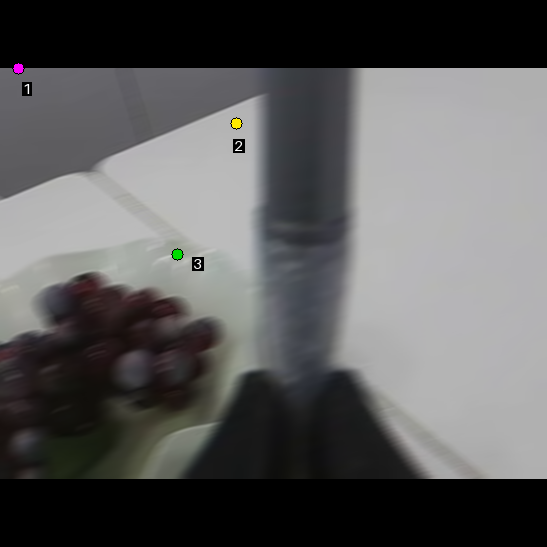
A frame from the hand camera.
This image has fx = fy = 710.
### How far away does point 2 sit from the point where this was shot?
765 millimeters

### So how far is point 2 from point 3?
333 millimeters

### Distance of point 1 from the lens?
1011 millimeters

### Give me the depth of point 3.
469 millimeters

